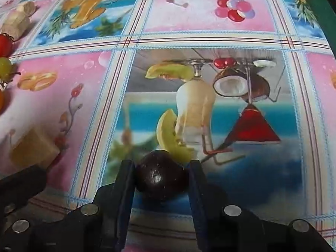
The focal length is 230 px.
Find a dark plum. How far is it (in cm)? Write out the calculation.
Location: (160, 180)
Edge pixels: (144, 195), (176, 161)
Span in pixels = √((176 - 144)² + (195 - 161)²) = 47 px
True span ≈ 2.3 cm
Depth = focal length × true span / span in pixels = 230 × 2.3 / 47 = 11.3 cm
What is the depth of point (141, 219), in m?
0.118
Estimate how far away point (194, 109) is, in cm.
15.0
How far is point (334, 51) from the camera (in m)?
0.151
